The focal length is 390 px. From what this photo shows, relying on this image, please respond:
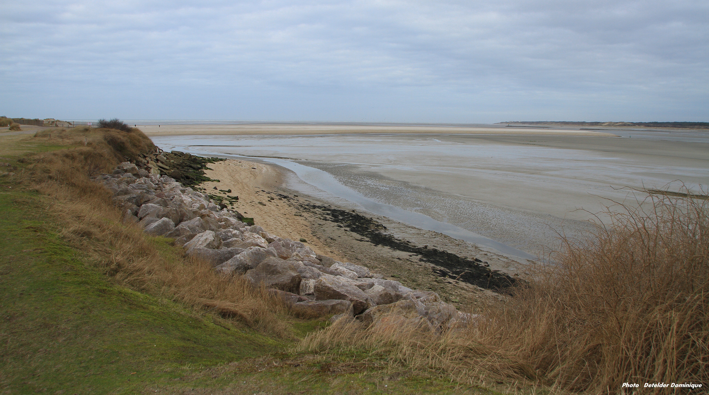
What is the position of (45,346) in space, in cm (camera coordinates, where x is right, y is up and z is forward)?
(-258, -124, 327)

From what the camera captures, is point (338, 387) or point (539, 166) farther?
point (539, 166)

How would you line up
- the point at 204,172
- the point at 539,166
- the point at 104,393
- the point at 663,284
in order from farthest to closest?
the point at 539,166 > the point at 204,172 > the point at 663,284 > the point at 104,393

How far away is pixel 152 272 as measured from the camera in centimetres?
537

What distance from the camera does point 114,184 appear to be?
1158 centimetres

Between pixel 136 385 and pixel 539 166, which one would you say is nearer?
pixel 136 385

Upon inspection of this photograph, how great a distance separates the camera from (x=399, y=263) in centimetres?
1055

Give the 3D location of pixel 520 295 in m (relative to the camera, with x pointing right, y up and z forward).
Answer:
(2.10, -1.24, 4.97)

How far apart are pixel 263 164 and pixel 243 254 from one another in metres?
23.3

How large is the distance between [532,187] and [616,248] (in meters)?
17.7

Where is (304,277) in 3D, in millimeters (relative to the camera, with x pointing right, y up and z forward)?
(-882, -1395, 6883)

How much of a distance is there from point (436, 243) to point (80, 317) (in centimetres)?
1002

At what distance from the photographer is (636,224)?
4.02 meters

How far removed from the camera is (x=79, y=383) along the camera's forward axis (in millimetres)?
2898

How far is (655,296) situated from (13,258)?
21.9ft

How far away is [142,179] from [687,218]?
14.9 meters

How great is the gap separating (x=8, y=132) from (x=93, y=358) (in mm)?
27120

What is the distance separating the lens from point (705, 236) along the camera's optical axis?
11.5 ft

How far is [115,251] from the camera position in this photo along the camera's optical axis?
5461 millimetres

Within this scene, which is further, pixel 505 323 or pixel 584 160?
pixel 584 160

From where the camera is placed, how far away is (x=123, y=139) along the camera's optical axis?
758 inches

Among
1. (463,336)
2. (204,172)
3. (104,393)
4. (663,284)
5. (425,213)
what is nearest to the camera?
(104,393)

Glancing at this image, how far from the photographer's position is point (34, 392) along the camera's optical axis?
9.08 ft
